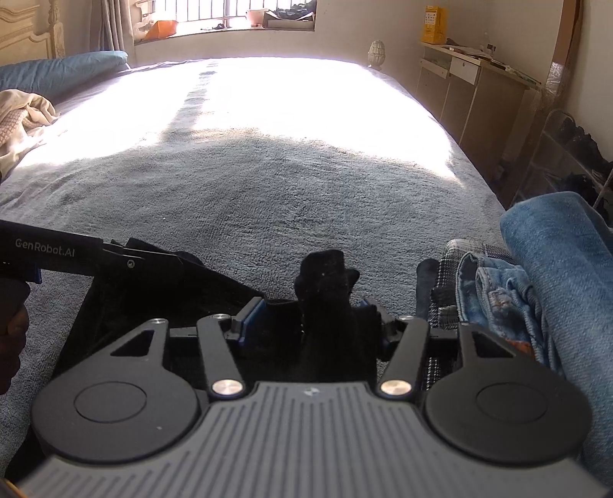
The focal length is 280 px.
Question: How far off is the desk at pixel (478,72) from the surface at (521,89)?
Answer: 11 inches

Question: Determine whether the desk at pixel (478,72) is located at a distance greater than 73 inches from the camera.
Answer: No

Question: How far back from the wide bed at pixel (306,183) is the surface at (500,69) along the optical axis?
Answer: 23 inches

